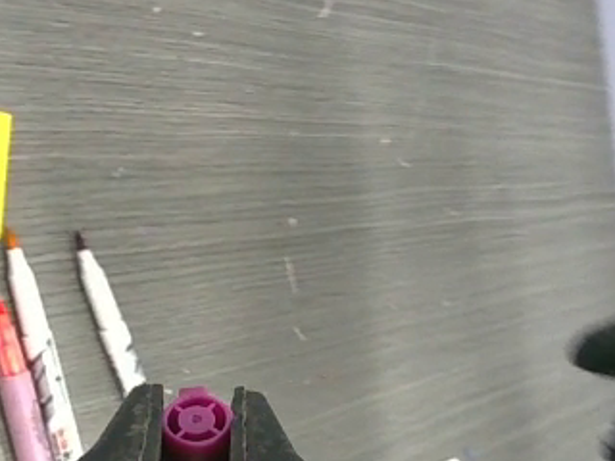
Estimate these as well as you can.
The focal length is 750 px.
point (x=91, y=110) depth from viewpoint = 11.0 in
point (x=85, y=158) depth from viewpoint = 10.8 in
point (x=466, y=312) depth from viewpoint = 17.5 in
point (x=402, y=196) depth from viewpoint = 16.3 in
